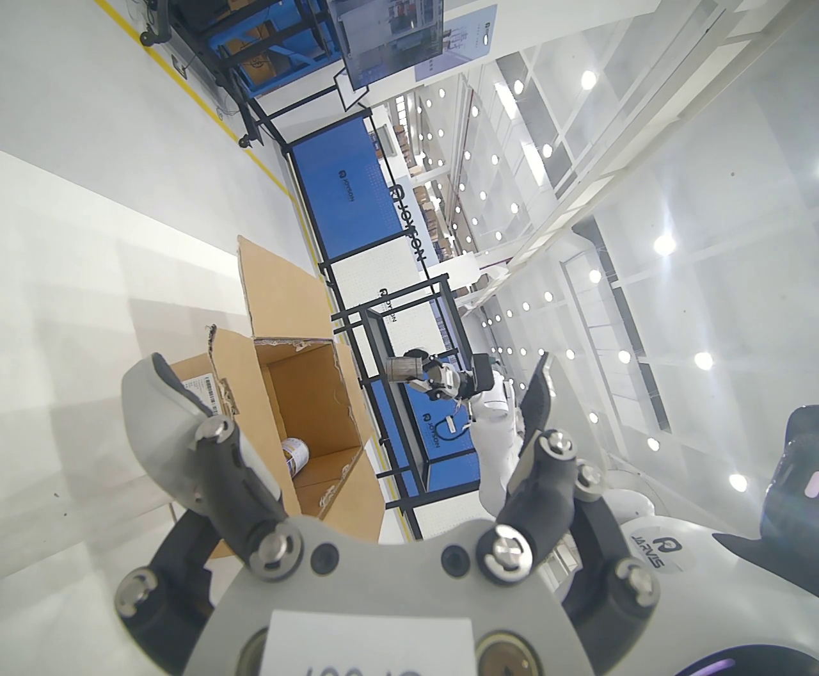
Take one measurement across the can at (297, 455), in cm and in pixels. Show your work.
Actual size ≈ 5.6 cm
Endpoints: (292, 438), (301, 469)
Apparent size = √((301 − 292)² + (469 − 438)²) = 32 px
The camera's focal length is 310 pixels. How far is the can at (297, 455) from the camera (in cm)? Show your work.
Depth = focal length × actual size ÷ apparent size = 310 × 5.6 ÷ 32 = 54.2 cm
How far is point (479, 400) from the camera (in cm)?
64.6
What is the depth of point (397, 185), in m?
3.413
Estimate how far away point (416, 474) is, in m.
1.188
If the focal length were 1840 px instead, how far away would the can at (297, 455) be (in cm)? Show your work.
Depth = focal length × actual size ÷ apparent size = 1840 × 5.6 ÷ 32 = 322.0 cm
